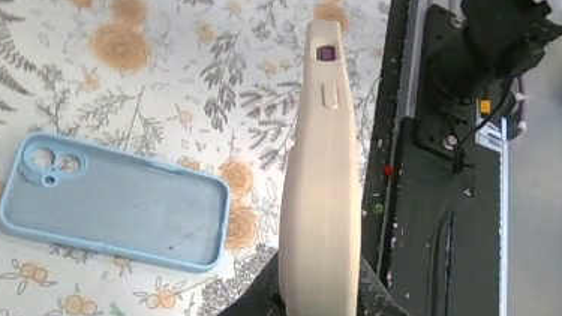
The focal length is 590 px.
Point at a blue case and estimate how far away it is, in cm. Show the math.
Pixel: (77, 193)
Edges: (8, 179), (227, 224)
Apparent span = √((227 − 8)² + (224 − 179)²) = 224 px
True span ≈ 15.3 cm
Distance = focal length × true span ÷ apparent span = 590 × 15.3 ÷ 224 = 40.3 cm
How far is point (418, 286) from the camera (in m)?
0.510
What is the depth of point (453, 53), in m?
0.585
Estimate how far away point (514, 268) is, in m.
0.568
